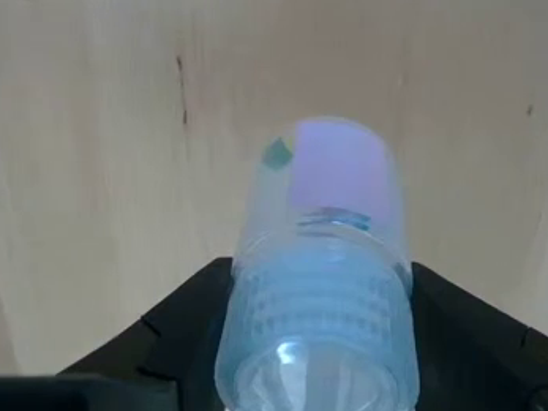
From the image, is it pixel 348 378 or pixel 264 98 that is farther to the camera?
pixel 264 98

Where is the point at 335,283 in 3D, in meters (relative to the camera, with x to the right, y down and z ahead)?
(0.010, 0.012, 0.079)

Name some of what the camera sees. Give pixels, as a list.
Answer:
- clear bottle (321, 288)

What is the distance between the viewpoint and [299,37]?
14.4 centimetres

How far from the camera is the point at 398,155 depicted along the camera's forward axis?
158 millimetres

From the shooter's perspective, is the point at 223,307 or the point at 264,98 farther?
the point at 264,98

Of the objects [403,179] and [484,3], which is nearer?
[484,3]

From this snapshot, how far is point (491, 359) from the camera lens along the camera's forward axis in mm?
66

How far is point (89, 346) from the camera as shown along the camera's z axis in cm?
20.2

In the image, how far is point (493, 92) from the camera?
14.8 cm

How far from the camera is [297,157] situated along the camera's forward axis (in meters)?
0.106

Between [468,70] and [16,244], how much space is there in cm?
16.0

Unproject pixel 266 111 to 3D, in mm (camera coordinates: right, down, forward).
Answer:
(-2, -28, 154)

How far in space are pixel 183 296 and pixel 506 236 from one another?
4.89 inches

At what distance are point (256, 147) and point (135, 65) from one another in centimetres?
4.4

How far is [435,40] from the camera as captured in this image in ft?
0.465

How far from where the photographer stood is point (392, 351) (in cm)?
7.6

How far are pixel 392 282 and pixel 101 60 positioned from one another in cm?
11.1
